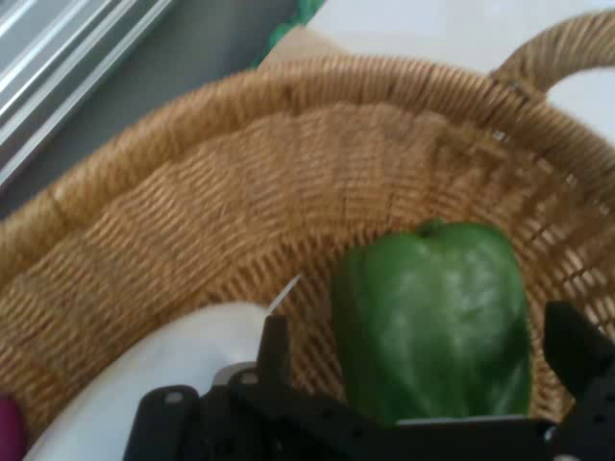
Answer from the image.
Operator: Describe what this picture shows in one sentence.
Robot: A black gripper reaches over a brown woven basket holding a green bell pepper, a smooth white object and a partly visible dark reddish-purple item.
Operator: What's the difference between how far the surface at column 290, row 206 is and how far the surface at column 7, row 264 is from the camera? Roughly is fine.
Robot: Around 48 millimeters.
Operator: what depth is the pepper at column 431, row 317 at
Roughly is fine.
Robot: Around 205 millimeters.
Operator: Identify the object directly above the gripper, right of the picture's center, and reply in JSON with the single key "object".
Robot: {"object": "green bell pepper"}
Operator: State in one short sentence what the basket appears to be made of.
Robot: The basket appears to be made of woven wicker.
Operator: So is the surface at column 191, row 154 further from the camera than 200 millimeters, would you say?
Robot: Yes.
